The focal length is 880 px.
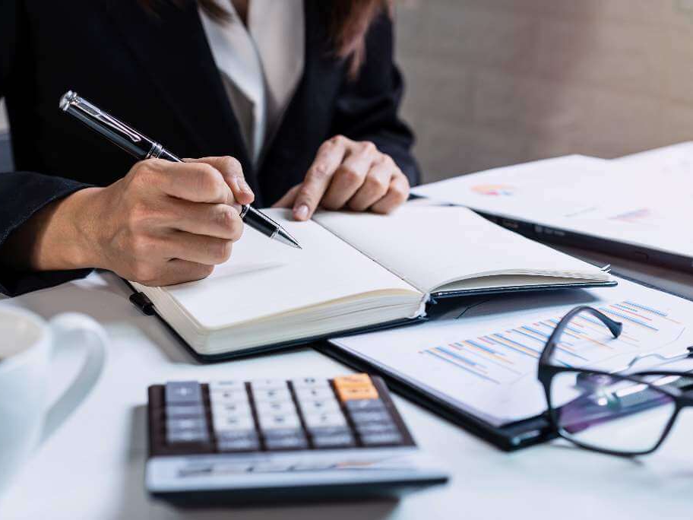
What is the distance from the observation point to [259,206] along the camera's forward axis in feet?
4.07

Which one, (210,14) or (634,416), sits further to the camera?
(210,14)

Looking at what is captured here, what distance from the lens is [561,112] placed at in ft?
6.02

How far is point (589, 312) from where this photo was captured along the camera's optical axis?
2.14 ft

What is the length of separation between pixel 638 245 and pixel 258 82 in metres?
0.65

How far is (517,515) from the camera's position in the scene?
0.46m

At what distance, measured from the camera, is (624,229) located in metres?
0.89

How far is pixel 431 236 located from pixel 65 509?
0.46 meters

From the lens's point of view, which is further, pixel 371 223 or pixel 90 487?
pixel 371 223

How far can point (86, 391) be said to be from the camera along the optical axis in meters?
0.44

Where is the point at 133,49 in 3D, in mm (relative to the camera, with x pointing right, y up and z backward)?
(-272, 269, -1128)

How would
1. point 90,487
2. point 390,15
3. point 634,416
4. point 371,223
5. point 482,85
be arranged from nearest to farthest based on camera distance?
point 90,487 → point 634,416 → point 371,223 → point 390,15 → point 482,85

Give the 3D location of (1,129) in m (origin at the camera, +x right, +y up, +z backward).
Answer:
(-0.61, 0.23, -1.58)

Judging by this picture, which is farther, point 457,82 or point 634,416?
point 457,82

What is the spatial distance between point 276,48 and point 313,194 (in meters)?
0.46

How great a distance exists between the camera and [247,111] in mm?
1291

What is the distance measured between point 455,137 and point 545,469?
1.63 m

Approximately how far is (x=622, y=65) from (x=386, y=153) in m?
0.65

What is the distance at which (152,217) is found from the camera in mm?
693

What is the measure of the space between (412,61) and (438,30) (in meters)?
0.12

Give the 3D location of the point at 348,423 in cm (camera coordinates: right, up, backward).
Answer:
(0, -9, -49)

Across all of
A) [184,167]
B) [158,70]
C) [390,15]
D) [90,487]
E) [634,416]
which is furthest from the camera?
[390,15]

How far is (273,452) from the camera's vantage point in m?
0.46
